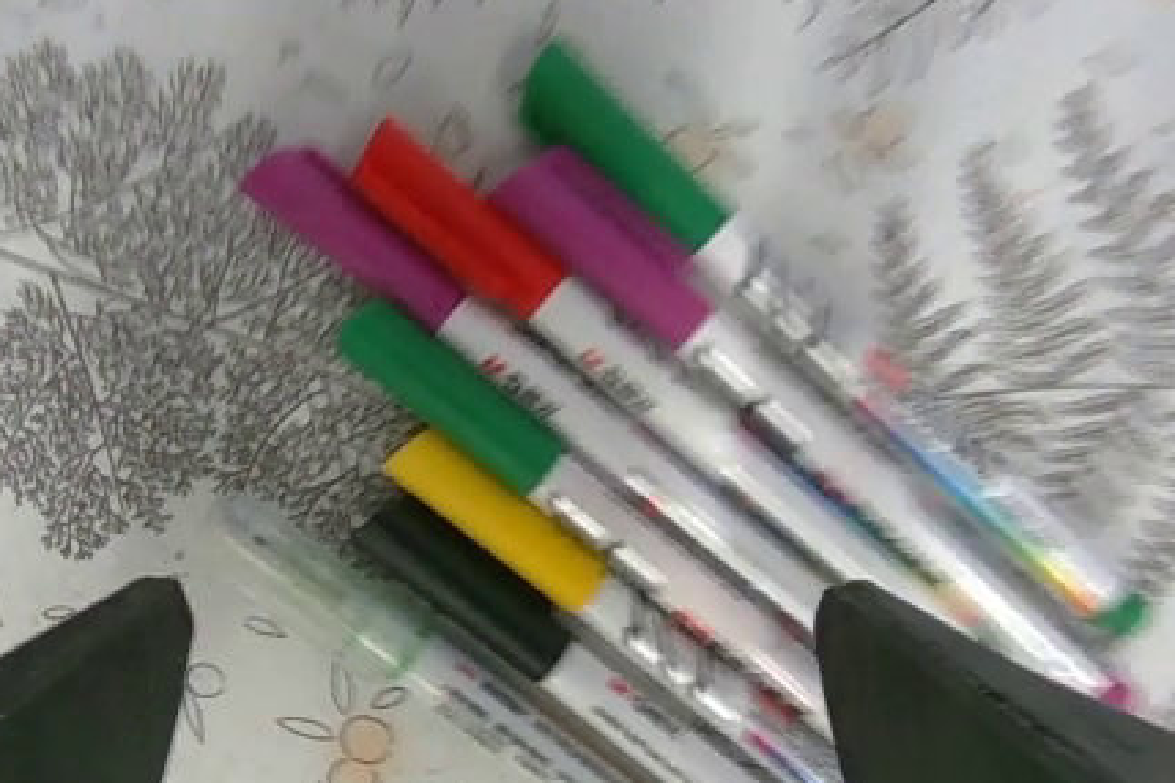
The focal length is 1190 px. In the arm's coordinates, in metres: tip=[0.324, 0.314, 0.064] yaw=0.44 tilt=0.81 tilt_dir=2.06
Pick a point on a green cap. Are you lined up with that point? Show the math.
Green cap: pixel (571, 110)
Going straight down, the gripper lands at: (518, 551)
Error right in the image ≈ 0.009 m
Error up in the image ≈ 0.074 m
Image right, in the arm's axes = (cos(yaw), sin(yaw)) = (cos(0.44), sin(0.44)) = (0.905, 0.426)
Image up, in the arm's axes = (-sin(yaw), cos(yaw)) = (-0.426, 0.905)
Move = error right × image right + error up × image up = 0.009 × (0.905, 0.426) + 0.074 × (-0.426, 0.905) = (-0.023, 0.071) m
New position = tip + move = (0.324, 0.314) + (-0.023, 0.071) = (0.301, 0.385) m
Length of the move = √((-0.023)² + 0.071²) = 0.075 m
Lined up (within 0.02 m)? 0.075 ≥ 0.02, so no
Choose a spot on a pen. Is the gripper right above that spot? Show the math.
Pen: pixel (371, 614)
Going straight down, the gripper lands at: (518, 551)
Error right in the image ≈ -0.027 m
Error up in the image ≈ -0.012 m
Image right, in the arm's axes = (cos(yaw), sin(yaw)) = (cos(0.44), sin(0.44)) = (0.905, 0.426)
Image up, in the arm's axes = (-sin(yaw), cos(yaw)) = (-0.426, 0.905)
Move = error right × image right + error up × image up = -0.027 × (0.905, 0.426) + (-0.012) × (-0.426, 0.905) = (-0.019, -0.022) m
New position = tip + move = (0.324, 0.314) + (-0.019, -0.022) = (0.305, 0.292) m
Length of the move = √((-0.019)² + (-0.022)²) = 0.029 m
Lined up (within 0.02 m)? 0.029 ≥ 0.02, so no
